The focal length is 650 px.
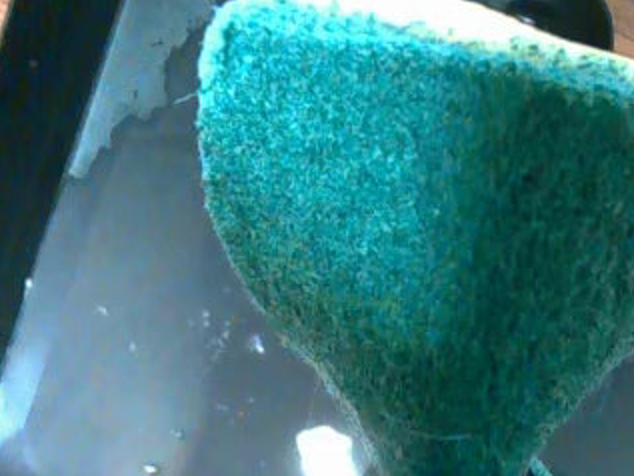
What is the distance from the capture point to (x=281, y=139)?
6.7 centimetres

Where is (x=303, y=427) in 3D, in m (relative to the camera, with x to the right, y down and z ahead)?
(-0.004, 0.074, 0.258)

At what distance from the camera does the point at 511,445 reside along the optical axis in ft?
0.214

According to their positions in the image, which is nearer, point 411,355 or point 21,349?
point 411,355

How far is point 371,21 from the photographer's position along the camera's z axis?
6.4cm

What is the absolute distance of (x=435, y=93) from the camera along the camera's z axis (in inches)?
2.42

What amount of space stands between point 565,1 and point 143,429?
0.739 feet

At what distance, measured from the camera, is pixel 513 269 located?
0.062 m

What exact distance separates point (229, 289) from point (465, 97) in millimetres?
210

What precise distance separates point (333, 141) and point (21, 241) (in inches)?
9.29

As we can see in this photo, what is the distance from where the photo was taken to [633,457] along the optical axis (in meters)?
0.224

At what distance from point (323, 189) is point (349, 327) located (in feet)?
0.048

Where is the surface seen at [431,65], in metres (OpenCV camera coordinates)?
(0.011, -0.017, 0.061)

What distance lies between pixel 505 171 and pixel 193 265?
0.216 meters

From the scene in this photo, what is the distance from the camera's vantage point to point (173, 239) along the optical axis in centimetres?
26.7

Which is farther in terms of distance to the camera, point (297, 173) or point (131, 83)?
point (131, 83)

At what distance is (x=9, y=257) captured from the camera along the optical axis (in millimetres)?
271

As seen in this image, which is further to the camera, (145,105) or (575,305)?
(145,105)

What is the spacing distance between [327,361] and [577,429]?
0.195 m

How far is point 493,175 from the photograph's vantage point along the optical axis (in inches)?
2.37

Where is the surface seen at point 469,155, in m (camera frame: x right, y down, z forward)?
(0.015, -0.008, 0.061)
